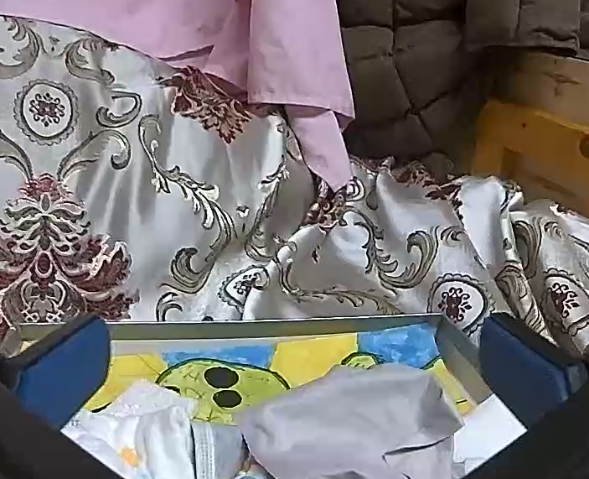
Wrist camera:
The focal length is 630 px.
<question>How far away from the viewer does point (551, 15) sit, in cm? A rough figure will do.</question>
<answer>62 centimeters</answer>
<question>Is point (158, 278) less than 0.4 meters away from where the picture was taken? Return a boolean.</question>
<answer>false</answer>
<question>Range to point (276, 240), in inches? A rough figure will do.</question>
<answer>26 inches</answer>
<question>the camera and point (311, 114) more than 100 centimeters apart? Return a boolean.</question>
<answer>false</answer>
